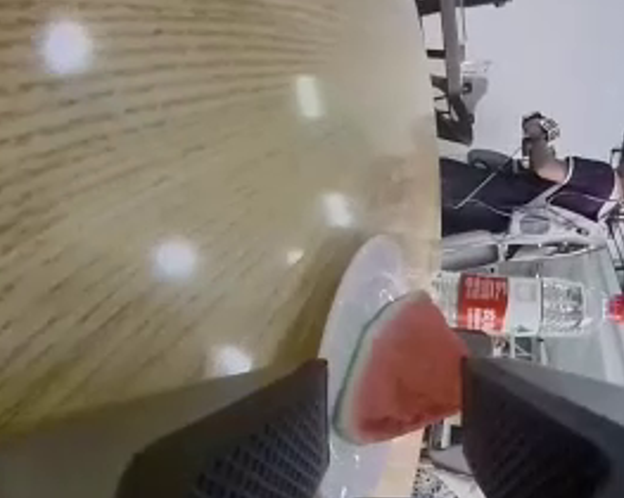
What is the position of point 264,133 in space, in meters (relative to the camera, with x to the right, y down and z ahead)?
(-0.015, -0.033, 0.102)

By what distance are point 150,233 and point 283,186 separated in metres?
0.050

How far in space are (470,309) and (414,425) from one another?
0.703ft

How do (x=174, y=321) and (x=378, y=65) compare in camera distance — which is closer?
(x=174, y=321)

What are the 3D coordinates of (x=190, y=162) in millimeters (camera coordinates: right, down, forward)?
(-28, -19, 80)

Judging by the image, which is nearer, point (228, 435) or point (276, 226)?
point (228, 435)

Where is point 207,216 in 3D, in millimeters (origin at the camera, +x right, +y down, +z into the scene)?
(-25, -7, 87)

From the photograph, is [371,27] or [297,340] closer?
[297,340]

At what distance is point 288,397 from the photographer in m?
0.097

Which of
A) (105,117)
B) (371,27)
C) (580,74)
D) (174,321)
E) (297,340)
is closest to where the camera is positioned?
(105,117)

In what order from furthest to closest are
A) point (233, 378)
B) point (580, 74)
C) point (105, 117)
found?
point (580, 74) → point (233, 378) → point (105, 117)

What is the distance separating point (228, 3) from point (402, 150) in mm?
178

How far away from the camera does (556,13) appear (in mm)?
2154

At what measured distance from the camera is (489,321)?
1.068 ft

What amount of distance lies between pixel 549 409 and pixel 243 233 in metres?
0.086

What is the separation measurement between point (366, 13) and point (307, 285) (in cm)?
13.9

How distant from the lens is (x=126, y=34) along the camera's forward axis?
0.059 m

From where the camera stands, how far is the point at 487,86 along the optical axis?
2.836 meters

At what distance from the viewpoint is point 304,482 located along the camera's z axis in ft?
0.352

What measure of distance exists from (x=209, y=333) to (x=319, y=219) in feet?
0.205

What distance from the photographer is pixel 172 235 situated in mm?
78

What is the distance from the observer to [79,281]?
61 millimetres

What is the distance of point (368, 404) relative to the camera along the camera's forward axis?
0.490 ft
